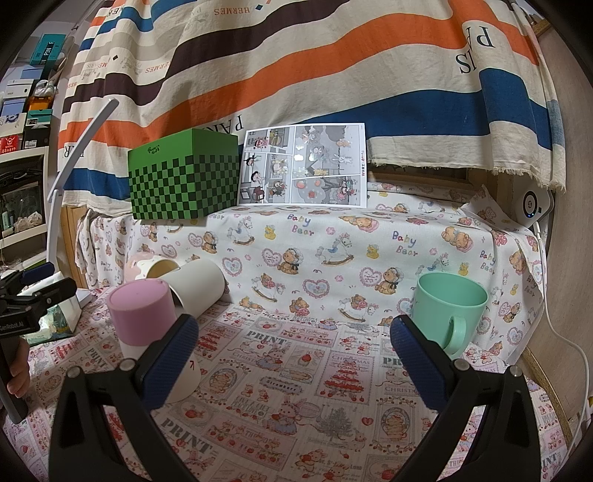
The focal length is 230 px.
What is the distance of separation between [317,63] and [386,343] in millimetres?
458

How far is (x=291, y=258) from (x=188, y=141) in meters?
0.216

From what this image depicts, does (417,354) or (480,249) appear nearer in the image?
(417,354)

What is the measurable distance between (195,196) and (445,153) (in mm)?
346

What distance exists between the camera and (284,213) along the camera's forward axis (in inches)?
11.51

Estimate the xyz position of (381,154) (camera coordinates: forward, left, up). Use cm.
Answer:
(31.4, -13.6, 14.9)

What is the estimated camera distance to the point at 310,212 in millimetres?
306

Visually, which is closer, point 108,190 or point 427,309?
point 427,309

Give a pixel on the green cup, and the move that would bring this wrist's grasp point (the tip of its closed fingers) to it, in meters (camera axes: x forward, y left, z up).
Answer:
[447,310], offset (0.045, -0.143, -0.020)

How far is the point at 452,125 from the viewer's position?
0.699ft

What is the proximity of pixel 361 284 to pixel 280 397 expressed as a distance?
0.168m

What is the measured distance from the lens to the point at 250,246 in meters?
0.307

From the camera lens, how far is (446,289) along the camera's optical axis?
239mm

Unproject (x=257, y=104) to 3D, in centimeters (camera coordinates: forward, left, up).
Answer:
(37.4, 7.4, 28.5)

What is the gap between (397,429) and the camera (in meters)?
0.134

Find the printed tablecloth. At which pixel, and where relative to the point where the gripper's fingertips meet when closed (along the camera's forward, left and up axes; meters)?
(297, 408), offset (0.040, -0.001, -0.106)

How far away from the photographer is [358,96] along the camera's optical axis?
1.015ft

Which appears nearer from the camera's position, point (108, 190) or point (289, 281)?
point (289, 281)

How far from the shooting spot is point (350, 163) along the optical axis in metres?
0.350
